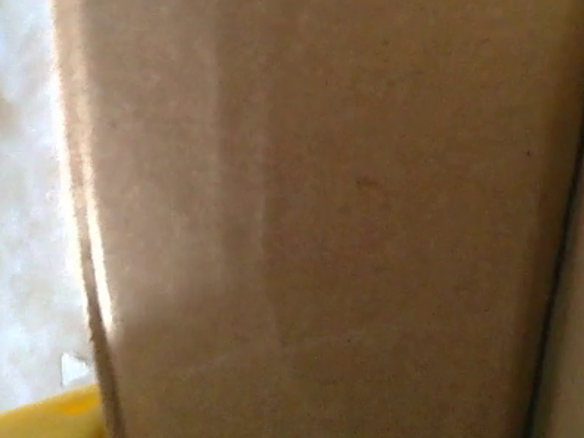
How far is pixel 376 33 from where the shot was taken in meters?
0.05

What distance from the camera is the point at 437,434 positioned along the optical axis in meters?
0.07

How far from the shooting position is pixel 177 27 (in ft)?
0.17

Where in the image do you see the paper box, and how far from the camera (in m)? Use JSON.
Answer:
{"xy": [339, 180], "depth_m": 0.056}

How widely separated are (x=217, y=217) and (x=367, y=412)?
0.089 feet

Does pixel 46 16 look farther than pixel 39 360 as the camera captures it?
No

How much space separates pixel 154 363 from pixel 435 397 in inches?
1.20

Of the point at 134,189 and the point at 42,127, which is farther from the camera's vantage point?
the point at 42,127

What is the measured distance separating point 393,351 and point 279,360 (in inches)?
0.47

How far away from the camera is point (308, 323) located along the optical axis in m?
0.06

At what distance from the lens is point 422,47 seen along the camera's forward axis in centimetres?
5.2

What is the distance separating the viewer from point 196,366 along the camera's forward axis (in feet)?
0.20

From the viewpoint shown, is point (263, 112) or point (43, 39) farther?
point (43, 39)

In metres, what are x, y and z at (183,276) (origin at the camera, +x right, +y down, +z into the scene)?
(-0.011, 0.006, 0.059)

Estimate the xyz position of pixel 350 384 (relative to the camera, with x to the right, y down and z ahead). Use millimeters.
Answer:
(6, 18, 63)

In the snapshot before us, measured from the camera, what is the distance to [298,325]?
61 mm

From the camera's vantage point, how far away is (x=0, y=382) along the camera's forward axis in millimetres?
261
